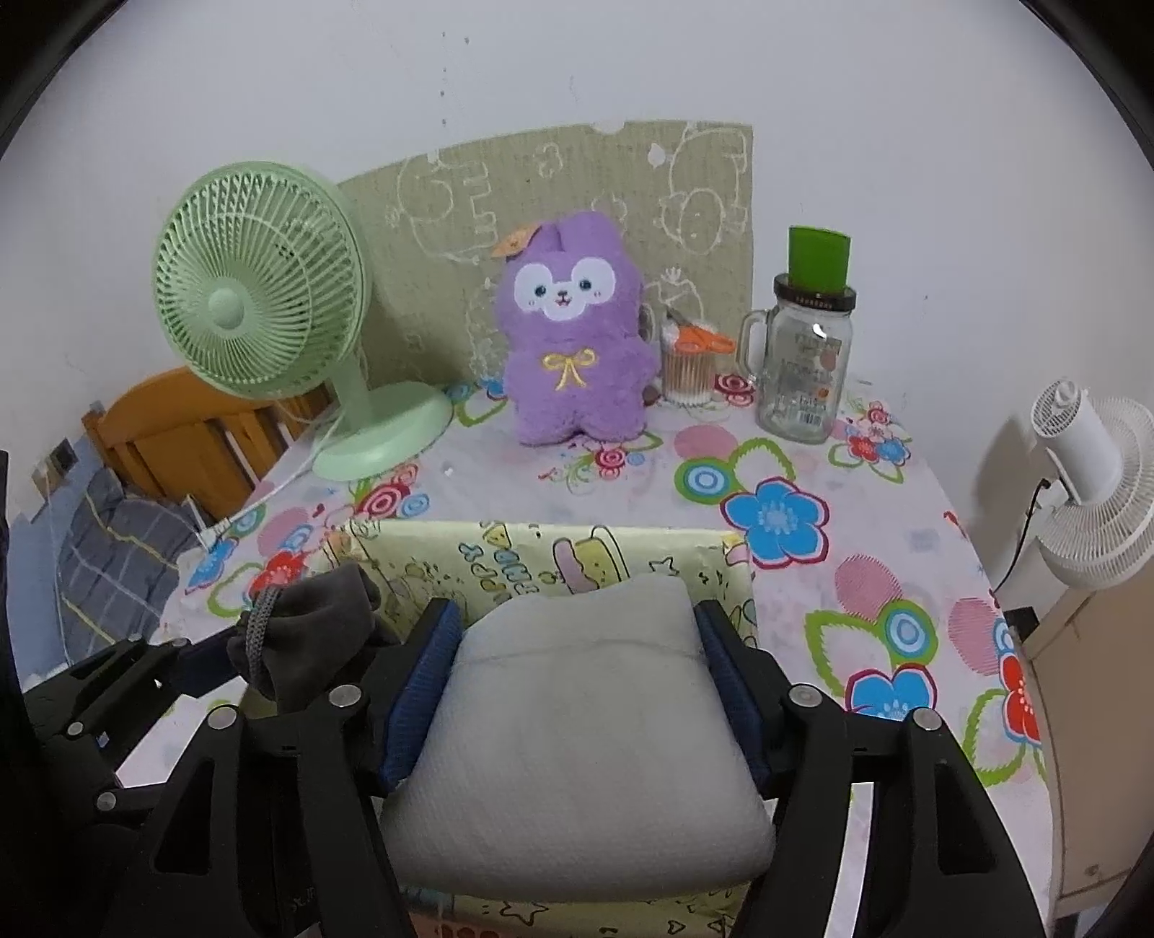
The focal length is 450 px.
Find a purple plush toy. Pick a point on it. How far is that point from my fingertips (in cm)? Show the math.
Where the fingertips would meet: at (577, 617), depth: about 12.9 cm
Purple plush toy: at (569, 338), depth: about 35.7 cm
Ahead = object depth - fingertip depth = 35.7 - 12.9 = 22.8 cm
Right of the fingertips: about -0.4 cm
Down from the fingertips: about -16.7 cm
Distance = sqrt(ahead^2 + right^2 + down^2) = sqrt(22.8^2 + (-0.4)^2 + (-16.7)^2) = 28.3 cm
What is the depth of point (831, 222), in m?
0.340
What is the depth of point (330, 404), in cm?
55.4
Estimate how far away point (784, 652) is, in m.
0.226
